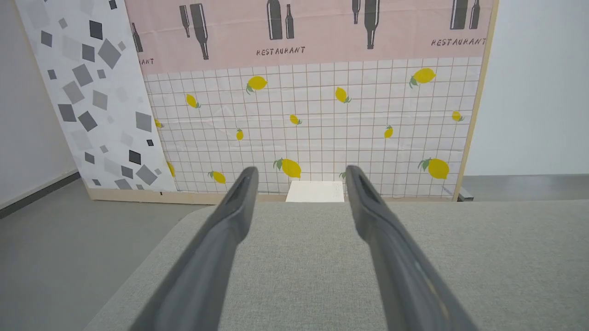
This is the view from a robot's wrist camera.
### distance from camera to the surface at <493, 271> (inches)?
10.4 inches

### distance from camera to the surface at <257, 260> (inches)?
12.6 inches

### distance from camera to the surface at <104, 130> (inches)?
40.3 inches

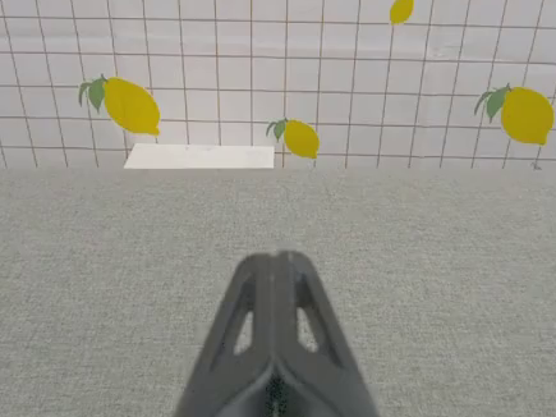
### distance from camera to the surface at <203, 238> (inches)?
14.1 inches

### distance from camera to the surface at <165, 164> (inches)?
36.7 inches

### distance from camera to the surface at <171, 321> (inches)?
11.6 inches

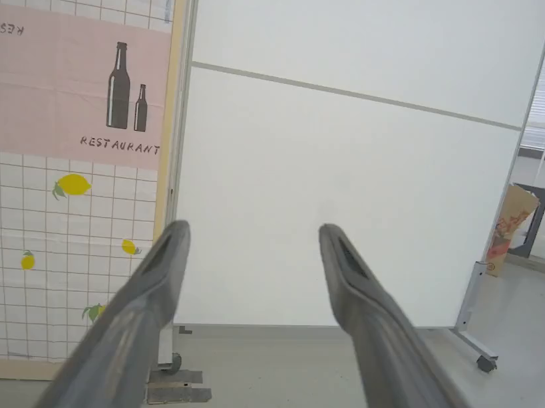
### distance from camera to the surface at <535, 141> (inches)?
93.3 inches

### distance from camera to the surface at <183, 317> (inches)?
41.6 inches

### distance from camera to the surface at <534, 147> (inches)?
93.6 inches

